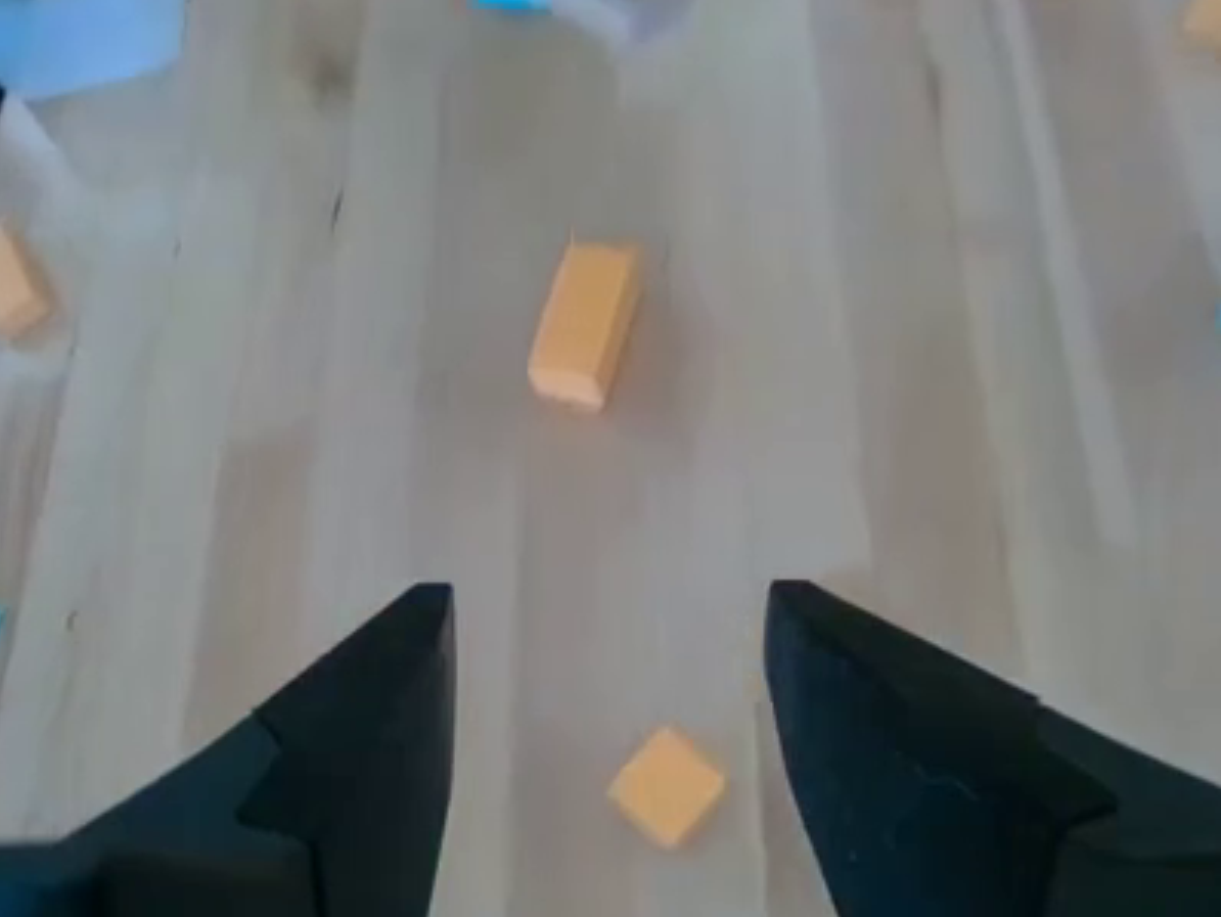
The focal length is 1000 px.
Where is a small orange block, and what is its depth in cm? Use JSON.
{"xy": [593, 299], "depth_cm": 41.8}
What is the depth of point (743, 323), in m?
0.430
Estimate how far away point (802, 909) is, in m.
0.342
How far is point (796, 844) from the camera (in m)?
0.350
